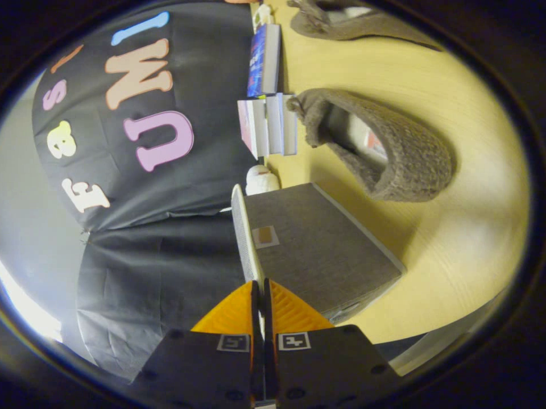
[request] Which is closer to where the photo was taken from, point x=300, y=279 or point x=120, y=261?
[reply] point x=300, y=279
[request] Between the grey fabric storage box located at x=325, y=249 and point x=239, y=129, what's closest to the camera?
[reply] the grey fabric storage box located at x=325, y=249
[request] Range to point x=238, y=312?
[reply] 8.9 cm
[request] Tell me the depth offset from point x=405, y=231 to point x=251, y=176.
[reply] 45.3 cm
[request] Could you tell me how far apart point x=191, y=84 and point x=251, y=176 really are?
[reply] 53.3 cm
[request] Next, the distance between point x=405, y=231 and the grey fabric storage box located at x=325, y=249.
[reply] 9.9 cm
